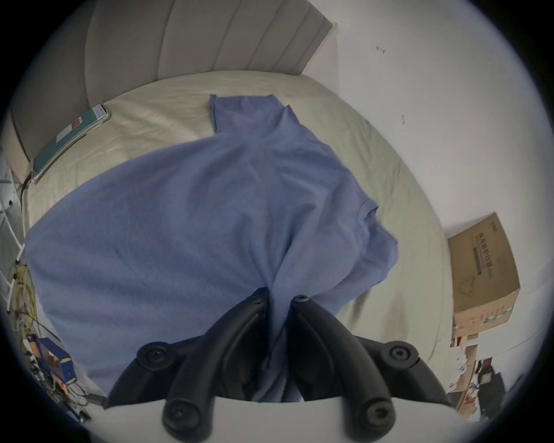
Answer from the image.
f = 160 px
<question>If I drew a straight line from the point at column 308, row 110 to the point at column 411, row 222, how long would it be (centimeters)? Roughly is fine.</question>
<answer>44</answer>
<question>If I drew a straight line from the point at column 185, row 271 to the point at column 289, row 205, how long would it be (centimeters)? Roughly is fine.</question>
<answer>13</answer>
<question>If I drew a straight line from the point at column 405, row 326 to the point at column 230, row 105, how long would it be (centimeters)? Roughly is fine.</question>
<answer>52</answer>
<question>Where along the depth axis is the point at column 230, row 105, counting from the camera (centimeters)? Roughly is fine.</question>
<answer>23</answer>
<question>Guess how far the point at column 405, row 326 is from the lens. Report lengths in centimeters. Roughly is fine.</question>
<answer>21</answer>
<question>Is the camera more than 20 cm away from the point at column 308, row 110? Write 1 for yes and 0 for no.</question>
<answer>1</answer>
